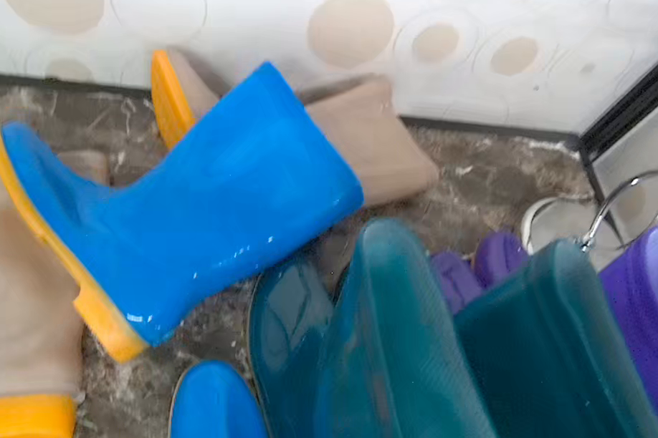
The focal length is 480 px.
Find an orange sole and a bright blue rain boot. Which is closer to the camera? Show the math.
Orange sole: at (14, 428), depth ≈ 35.5 cm
Bright blue rain boot: at (254, 183), depth ≈ 46.2 cm
Compare the depths: 35.5 < 46.2
Closer: orange sole
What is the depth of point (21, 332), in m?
0.405
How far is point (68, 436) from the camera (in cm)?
38.3
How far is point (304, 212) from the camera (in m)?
0.464
